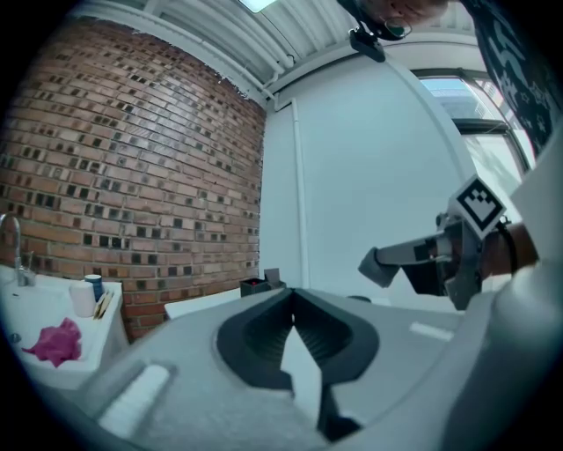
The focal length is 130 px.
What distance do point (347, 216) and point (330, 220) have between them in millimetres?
91

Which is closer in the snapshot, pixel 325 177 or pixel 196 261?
pixel 196 261

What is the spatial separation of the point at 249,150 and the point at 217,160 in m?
0.32

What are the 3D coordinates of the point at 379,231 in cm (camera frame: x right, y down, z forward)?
(43.2, 3.3, 54.3)

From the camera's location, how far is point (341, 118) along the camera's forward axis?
27.64 inches

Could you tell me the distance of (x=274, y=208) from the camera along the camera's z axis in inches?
36.23

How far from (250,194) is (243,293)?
68.8 cm

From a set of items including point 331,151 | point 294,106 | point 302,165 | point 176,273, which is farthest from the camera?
point 294,106

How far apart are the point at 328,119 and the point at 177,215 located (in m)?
1.09

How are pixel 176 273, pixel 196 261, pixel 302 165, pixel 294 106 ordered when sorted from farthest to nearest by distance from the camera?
pixel 294 106, pixel 302 165, pixel 196 261, pixel 176 273

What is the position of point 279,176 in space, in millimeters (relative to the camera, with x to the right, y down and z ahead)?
(-51, -348, 936)

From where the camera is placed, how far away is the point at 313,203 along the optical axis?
0.76 meters

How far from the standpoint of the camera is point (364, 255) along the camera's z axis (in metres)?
0.57

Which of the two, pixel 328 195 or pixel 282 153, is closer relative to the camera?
pixel 328 195

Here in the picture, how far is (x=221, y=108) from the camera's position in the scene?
73.7 cm

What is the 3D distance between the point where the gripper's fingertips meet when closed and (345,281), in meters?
0.61

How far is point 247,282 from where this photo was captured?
1.656ft

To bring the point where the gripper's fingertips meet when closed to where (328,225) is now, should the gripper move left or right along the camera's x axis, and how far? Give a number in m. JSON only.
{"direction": "right", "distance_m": 0.218}

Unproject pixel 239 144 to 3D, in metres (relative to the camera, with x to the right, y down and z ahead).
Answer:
(-0.351, -0.605, 0.882)

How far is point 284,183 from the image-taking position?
2.954 ft

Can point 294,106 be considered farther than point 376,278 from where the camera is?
Yes

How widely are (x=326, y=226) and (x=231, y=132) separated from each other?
934mm

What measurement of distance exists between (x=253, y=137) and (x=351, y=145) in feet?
2.60

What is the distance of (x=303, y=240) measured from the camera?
740 millimetres

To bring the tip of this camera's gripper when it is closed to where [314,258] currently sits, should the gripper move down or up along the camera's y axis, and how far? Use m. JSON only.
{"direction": "down", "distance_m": 0.136}

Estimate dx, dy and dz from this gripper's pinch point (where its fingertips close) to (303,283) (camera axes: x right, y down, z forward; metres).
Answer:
(0.089, 0.273, 0.585)

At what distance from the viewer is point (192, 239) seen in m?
0.60
